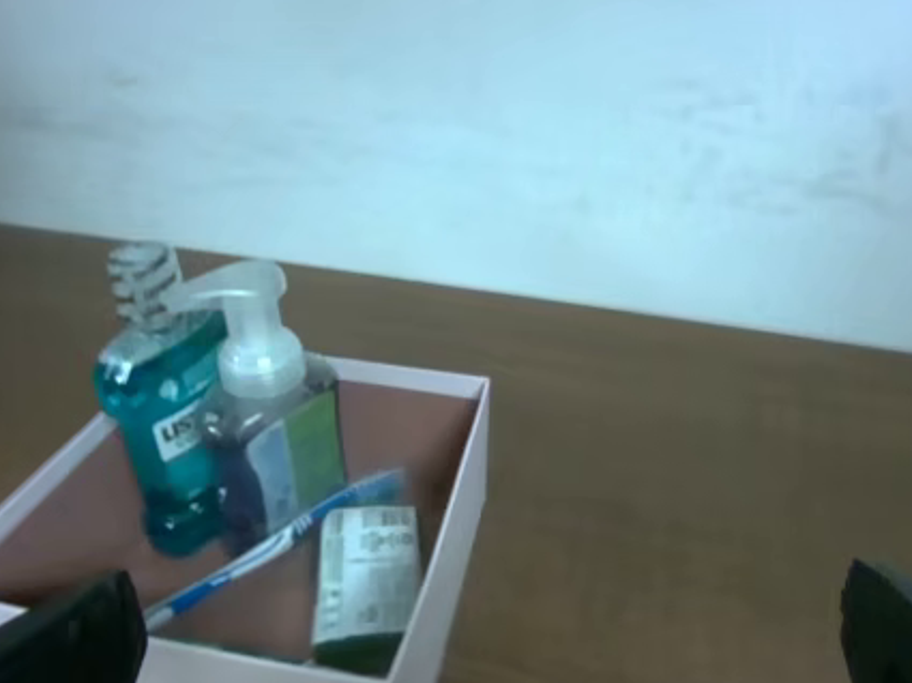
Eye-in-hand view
- distance from camera to the blue-and-white toothbrush at (x=383, y=486) (m)?
- Approx. 0.406 m.
- Please estimate how far the box at (x=59, y=535) lies ahead of the gripper tips along its pointing axis. Answer in m.
- Approx. 0.196 m.
- How far is the box at (x=59, y=535) displaced sideways from the gripper fingers (m)?
- Left by 0.204 m.
- Need the left-right offset of the blue-and-white toothbrush at (x=383, y=486) wrt the fingertips. Answer in m.
- Left by 0.055 m.
